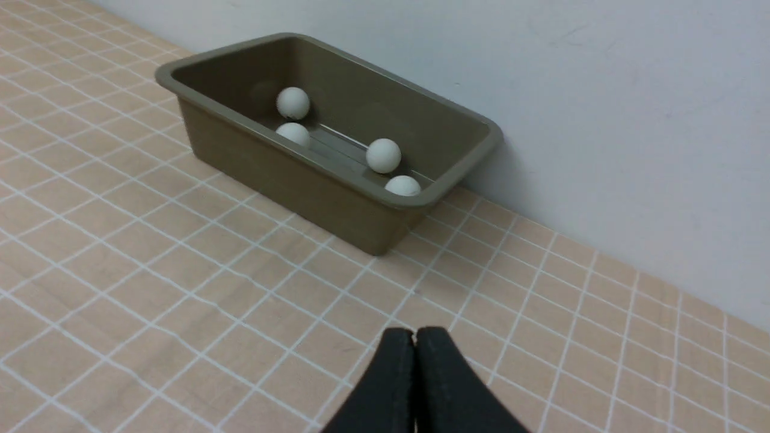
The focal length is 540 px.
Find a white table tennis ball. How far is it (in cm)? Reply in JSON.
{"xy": [383, 152], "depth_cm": 61.7}
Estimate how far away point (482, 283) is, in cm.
53.0
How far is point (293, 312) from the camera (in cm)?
44.4
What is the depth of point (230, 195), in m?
0.544
